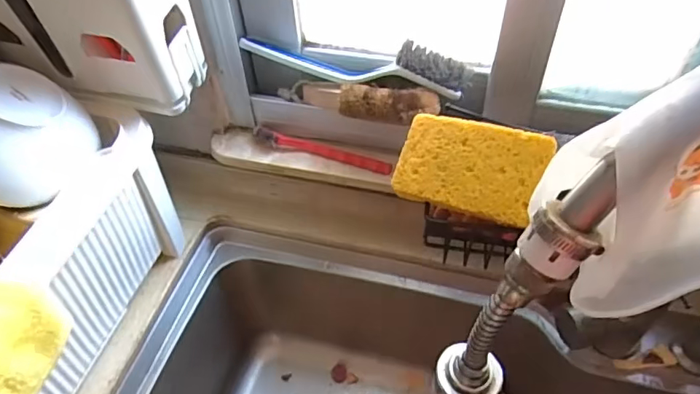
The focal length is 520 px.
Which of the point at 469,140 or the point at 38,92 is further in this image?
the point at 38,92

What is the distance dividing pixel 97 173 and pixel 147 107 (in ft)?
0.302

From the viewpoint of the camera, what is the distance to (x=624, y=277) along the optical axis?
0.279 meters

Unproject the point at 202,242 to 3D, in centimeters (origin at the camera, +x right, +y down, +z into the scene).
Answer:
(-18.3, 5.7, 64.1)

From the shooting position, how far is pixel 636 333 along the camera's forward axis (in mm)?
510

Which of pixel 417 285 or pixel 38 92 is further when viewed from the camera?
pixel 417 285

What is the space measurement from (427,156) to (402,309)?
1.871 ft

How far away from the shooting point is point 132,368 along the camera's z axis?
1.770 feet

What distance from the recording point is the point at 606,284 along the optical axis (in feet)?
0.919

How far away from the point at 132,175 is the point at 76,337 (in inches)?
6.02

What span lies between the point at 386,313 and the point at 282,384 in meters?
0.246

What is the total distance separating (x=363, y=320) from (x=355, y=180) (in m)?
0.431

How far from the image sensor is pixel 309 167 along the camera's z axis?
58.5 centimetres

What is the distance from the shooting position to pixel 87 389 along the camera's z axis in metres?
0.501

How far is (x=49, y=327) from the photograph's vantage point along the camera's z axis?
381 mm

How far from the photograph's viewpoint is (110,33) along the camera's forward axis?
43.9cm

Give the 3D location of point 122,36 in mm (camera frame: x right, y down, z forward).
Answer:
(-194, -137, 439)

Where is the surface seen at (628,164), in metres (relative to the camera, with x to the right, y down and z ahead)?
(0.120, -0.014, 0.222)

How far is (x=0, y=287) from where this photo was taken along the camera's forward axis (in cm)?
36.2

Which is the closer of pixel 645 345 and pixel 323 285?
pixel 645 345

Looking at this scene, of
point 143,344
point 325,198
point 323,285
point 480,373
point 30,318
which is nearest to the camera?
point 480,373

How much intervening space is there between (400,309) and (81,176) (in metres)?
0.611

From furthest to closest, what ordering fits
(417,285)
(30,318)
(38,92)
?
(417,285), (38,92), (30,318)
